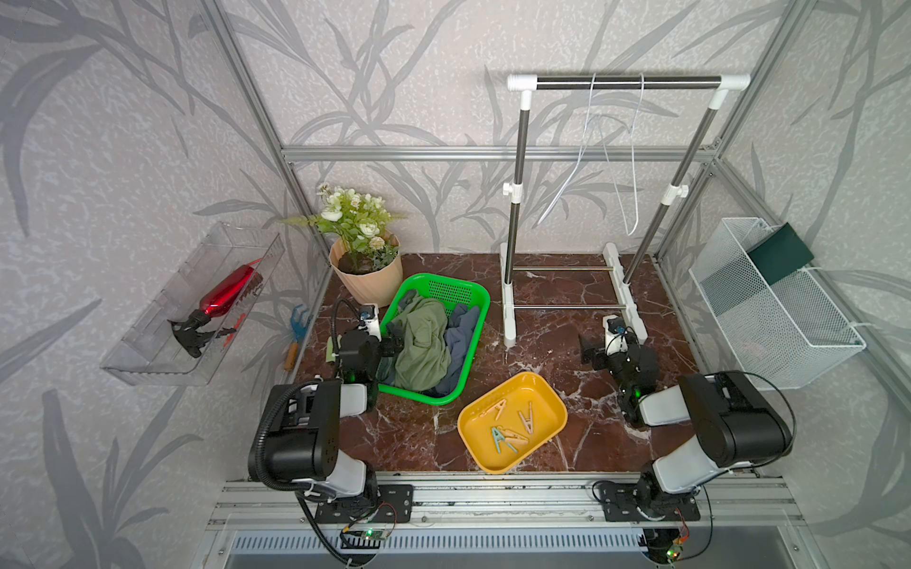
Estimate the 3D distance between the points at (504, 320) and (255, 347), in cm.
66.1
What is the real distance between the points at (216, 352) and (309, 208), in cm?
59.8
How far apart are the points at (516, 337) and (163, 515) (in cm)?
81.5
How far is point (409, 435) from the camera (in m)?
0.847
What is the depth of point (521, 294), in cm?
112.5
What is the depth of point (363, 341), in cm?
72.6
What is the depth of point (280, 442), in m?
0.455
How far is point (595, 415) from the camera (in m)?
0.877
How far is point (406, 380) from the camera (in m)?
0.860
